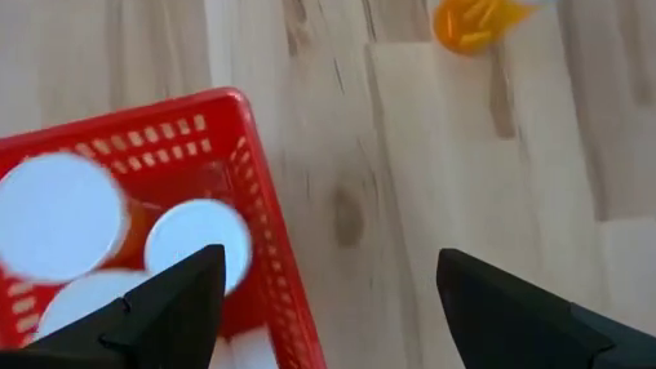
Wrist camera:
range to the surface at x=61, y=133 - 15.0 centimeters
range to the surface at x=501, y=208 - 25.2 centimeters
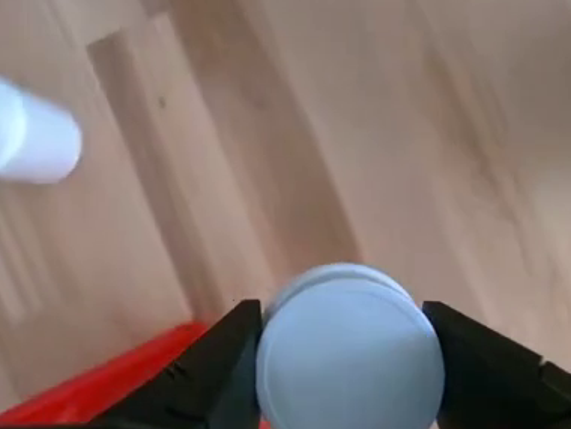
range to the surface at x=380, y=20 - 23.7 centimeters
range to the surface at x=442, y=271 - 23.2 centimeters
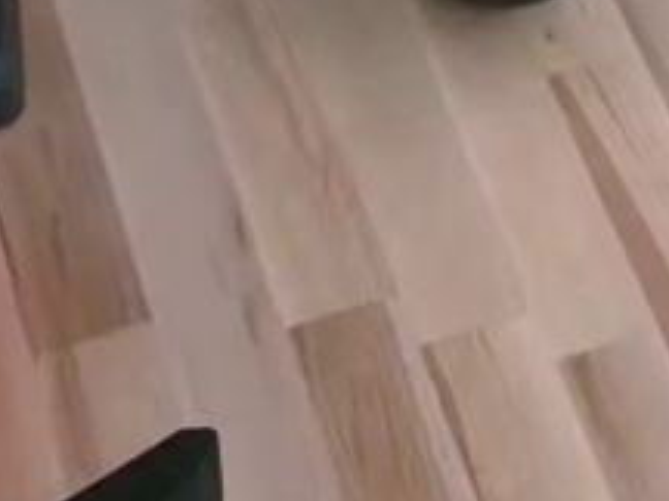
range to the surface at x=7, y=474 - 34.7 centimeters
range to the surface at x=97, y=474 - 34.8 centimeters
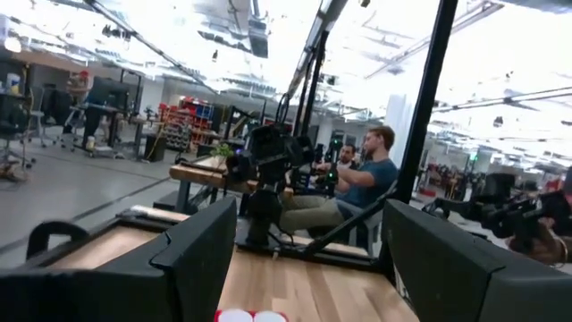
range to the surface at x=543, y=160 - 427.9 centimeters
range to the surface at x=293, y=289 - 62.5 centimeters
